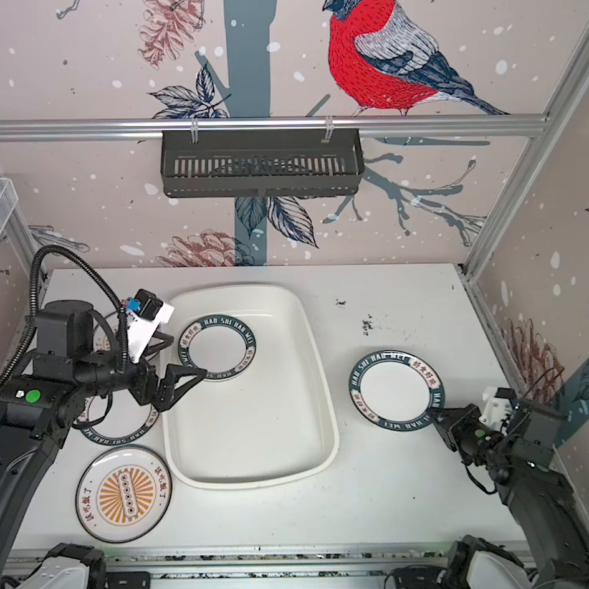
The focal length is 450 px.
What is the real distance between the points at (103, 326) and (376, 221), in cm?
85.3
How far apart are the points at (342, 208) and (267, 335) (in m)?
0.37
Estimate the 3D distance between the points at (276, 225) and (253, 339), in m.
0.33
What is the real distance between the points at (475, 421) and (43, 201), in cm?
104.7
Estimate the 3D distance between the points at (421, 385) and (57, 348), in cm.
70.5
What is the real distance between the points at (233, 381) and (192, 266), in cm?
41.6
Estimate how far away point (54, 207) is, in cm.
112.7
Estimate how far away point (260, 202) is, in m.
1.13
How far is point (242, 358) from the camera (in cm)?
102.4
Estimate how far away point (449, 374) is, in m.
1.01
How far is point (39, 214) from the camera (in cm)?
113.4
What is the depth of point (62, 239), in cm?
120.6
